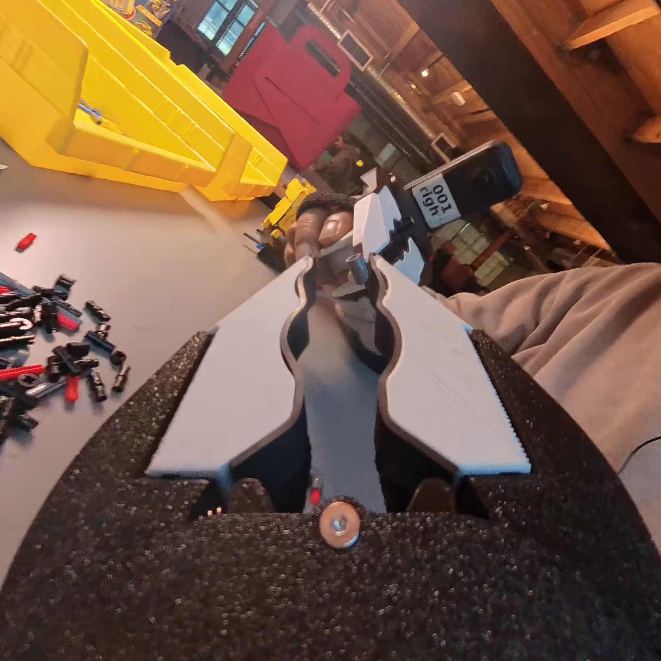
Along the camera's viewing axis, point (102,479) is 6.6 cm out.
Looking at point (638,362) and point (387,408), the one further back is point (638,362).
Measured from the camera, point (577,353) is 32.4 cm away.
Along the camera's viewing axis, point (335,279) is 24.2 cm out.
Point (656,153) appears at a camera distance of 345.5 cm.
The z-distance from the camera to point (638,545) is 5.5 cm.
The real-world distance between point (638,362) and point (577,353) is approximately 4.4 cm.
